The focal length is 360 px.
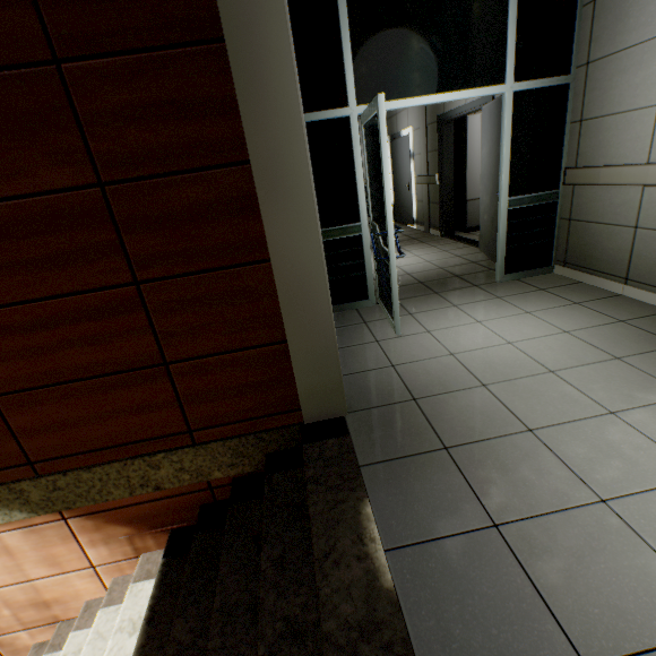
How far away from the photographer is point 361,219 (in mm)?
3921

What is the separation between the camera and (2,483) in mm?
2291

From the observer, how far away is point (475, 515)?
1.62 metres

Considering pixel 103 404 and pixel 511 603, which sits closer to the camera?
pixel 511 603

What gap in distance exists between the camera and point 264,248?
199 cm

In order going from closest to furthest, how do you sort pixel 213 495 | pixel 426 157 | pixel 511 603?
1. pixel 511 603
2. pixel 213 495
3. pixel 426 157

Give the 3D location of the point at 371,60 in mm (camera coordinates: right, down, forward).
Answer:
(410, -2515, 3422)

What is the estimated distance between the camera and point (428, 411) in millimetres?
2348

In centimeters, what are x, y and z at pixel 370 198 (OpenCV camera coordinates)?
(45, -137, 384)

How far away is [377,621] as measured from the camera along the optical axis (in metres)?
1.29

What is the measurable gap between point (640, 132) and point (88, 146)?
164 inches

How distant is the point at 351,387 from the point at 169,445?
51.7 inches

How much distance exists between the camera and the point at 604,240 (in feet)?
12.1

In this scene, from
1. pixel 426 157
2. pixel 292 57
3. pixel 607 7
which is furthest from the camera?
pixel 426 157

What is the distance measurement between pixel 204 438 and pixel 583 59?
485 cm

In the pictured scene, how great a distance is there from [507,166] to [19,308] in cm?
441

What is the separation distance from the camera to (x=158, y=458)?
7.73 feet

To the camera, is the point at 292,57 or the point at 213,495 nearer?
the point at 292,57

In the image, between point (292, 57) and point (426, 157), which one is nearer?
point (292, 57)

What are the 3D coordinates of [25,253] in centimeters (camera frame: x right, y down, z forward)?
(-154, -38, 184)

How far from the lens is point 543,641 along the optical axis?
118 cm

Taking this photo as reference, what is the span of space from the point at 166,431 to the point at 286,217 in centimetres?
155

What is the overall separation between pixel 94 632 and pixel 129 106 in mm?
3185
